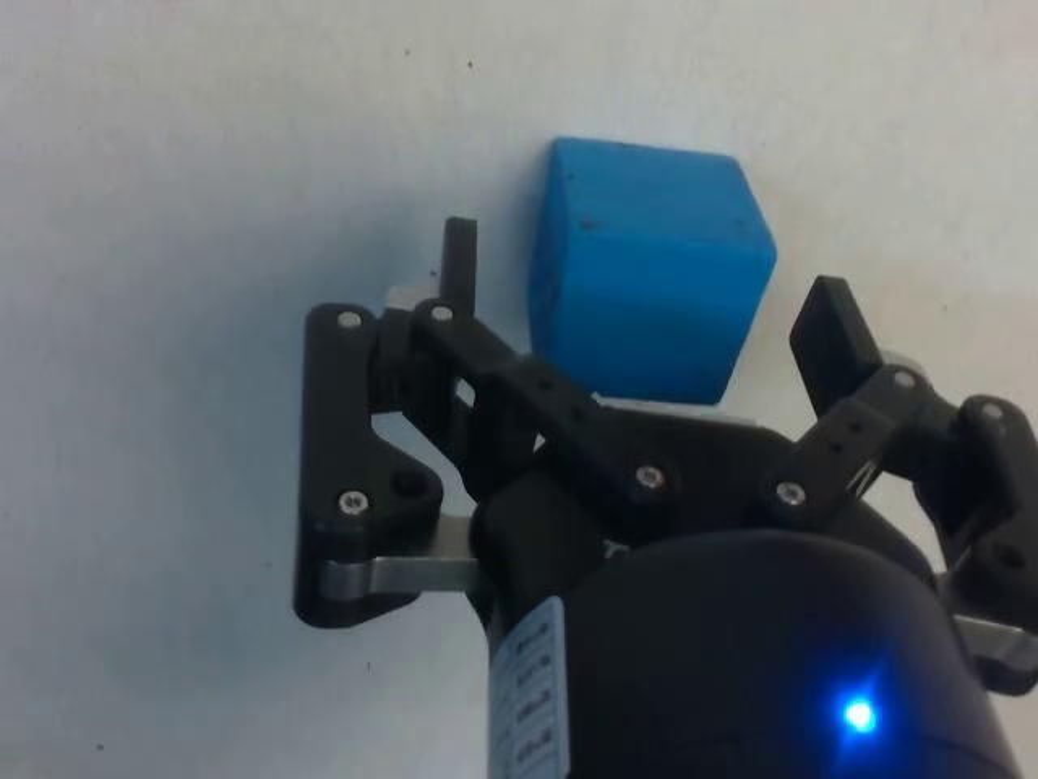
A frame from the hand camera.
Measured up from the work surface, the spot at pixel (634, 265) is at 5.1 cm.
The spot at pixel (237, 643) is 0.0 cm above the work surface.
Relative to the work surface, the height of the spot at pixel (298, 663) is 0.0 cm.
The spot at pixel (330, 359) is 10.9 cm above the work surface.
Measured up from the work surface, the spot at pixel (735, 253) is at 5.1 cm.
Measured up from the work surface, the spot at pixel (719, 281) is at 5.1 cm.
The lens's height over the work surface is 25.1 cm.
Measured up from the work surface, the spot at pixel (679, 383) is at 5.2 cm.
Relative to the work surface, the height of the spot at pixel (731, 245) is 5.0 cm.
